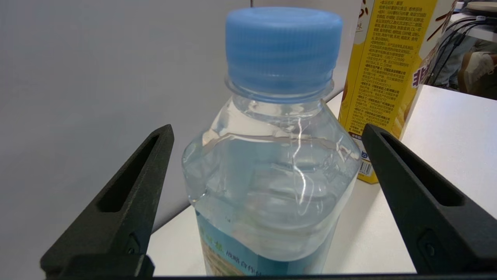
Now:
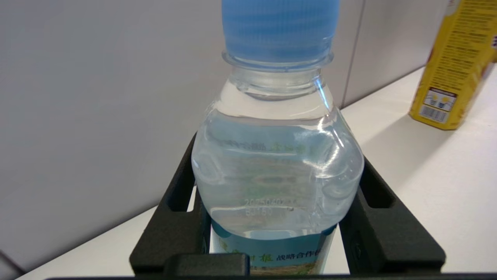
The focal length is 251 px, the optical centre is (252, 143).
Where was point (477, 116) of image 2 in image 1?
hidden
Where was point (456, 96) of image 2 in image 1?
hidden
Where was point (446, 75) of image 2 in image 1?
[365, 118]
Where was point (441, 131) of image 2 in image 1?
[369, 185]
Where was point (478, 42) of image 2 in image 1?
[396, 81]
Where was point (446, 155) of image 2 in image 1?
[376, 224]
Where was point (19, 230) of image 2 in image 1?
out of view
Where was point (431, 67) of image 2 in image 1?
[347, 107]
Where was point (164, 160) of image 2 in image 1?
out of view
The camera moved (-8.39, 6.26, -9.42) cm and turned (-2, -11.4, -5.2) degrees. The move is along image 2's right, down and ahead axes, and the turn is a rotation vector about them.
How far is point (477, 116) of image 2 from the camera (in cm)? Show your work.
Match in image 1: hidden, so can't triangulate
Depth ≈ 35.4 cm
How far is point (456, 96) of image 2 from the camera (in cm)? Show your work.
Match in image 1: hidden, so can't triangulate
Depth ≈ 29.5 cm
